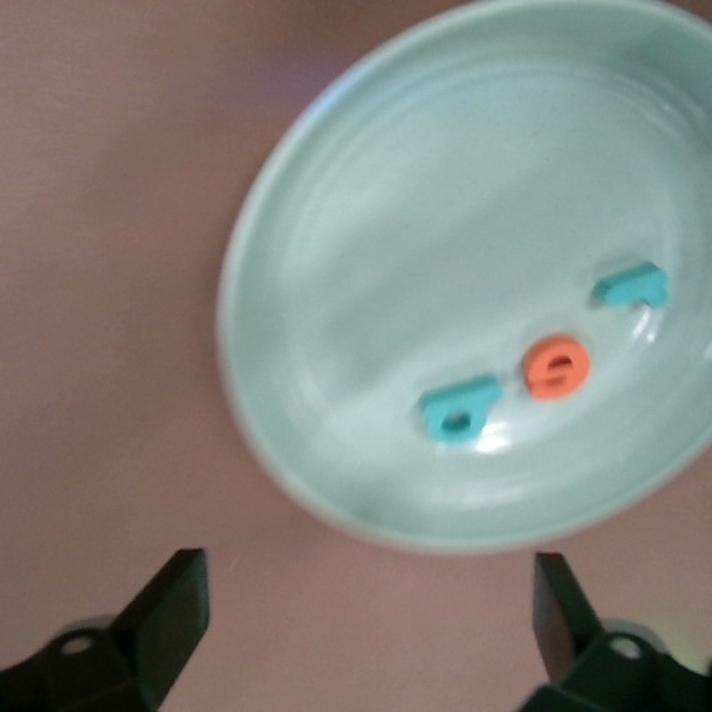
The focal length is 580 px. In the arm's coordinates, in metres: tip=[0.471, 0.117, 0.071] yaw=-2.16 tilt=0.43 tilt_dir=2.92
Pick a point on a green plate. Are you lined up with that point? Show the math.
Green plate: at (524, 149)
Going straight down, the gripper lands at: (355, 426)
Gap right in the picture ~ 0.060 m
Gap up in the picture ~ 0.100 m
Picture right, in the arm's axes = (cos(yaw), sin(yaw)) = (cos(-2.16), sin(-2.16)) = (-0.556, -0.831)
Picture up, in the arm's axes = (-sin(yaw), cos(yaw)) = (0.831, -0.556)
Move = gap right * picture right + gap up * picture up = 0.060 * (-0.556, -0.831) + 0.100 * (0.831, -0.556) = (0.050, -0.105) m
New position = tip + move = (0.471, 0.117) + (0.050, -0.105) = (0.521, 0.012) m
Length of the move = sqrt(0.050**2 + (-0.105)**2) = 0.116 m
Lined up (within 0.02 m)? 0.116 >= 0.02, so no
